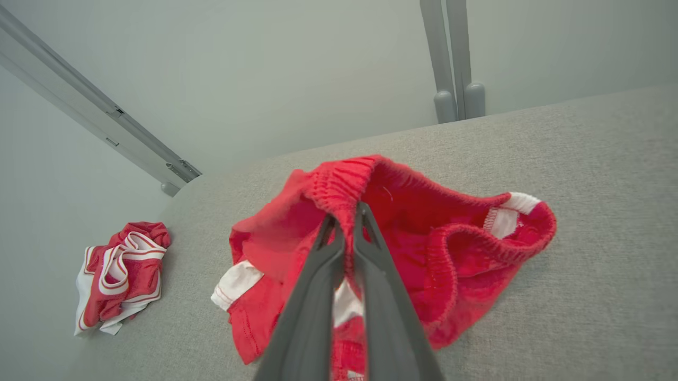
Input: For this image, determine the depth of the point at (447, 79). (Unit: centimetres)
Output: 57.2
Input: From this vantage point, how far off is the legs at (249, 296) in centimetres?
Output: 27.0
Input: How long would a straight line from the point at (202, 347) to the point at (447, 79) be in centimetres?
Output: 64.5
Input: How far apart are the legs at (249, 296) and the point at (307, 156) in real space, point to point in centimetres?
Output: 25.8
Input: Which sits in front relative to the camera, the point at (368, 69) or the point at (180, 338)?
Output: point at (180, 338)
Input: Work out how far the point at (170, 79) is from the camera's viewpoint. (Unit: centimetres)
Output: 72.4
